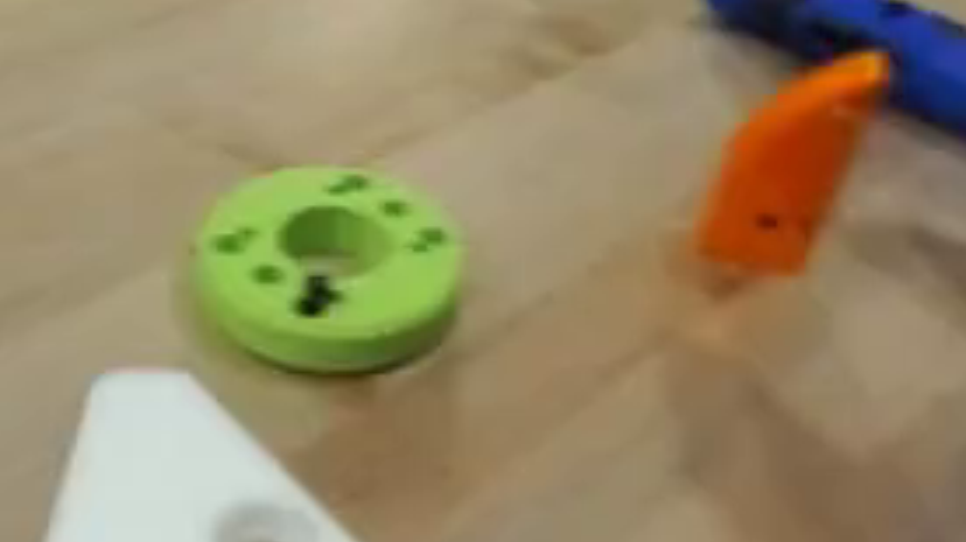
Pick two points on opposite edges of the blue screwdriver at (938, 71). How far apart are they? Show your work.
True size: about 4.2 cm
Endpoints: (921, 118), (955, 26)
Size in the image = sqrt((955 - 921)^2 + (118 - 26)^2) = 98 px
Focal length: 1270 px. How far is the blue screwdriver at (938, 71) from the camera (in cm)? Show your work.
Depth = focal length * true size / size in the image = 1270 * 4.2 / 98 = 54.4 cm
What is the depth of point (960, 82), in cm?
55.6
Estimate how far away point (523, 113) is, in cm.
53.9
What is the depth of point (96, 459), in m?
0.153
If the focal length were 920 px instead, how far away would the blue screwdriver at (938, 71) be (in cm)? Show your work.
Depth = focal length * true size / size in the image = 920 * 4.2 / 98 = 39.4 cm
